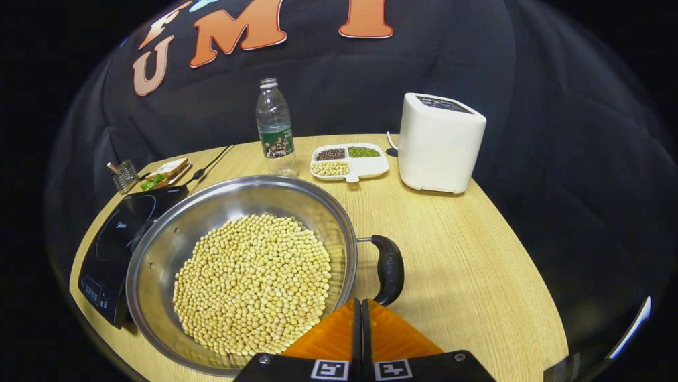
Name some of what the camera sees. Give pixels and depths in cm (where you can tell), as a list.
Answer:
- clear plastic bottle (275, 125)
- boxy white appliance (439, 141): 27.5 cm
- pale wood-grain table (479, 279): 18.0 cm
- pot handle (388, 269)

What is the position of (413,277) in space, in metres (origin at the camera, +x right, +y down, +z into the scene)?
(0.077, 0.103, 0.199)

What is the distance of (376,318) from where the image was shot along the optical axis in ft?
0.324

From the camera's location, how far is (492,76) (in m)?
0.471

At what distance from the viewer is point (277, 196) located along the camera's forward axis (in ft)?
0.904

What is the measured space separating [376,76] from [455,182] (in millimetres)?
458

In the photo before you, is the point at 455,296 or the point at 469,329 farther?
the point at 455,296

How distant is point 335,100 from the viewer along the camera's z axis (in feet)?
1.992

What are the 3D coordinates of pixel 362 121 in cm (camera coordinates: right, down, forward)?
(7.0, -24.9, 64.2)

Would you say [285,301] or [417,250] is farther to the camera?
[417,250]

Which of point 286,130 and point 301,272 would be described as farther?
point 286,130

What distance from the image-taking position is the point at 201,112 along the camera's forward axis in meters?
0.594

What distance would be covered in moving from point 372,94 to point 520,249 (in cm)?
59.1

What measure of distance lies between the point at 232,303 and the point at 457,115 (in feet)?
1.242

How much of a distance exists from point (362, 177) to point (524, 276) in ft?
1.016

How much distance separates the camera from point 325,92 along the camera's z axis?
0.592 m

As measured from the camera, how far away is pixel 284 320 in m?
0.157

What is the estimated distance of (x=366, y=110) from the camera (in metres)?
0.622
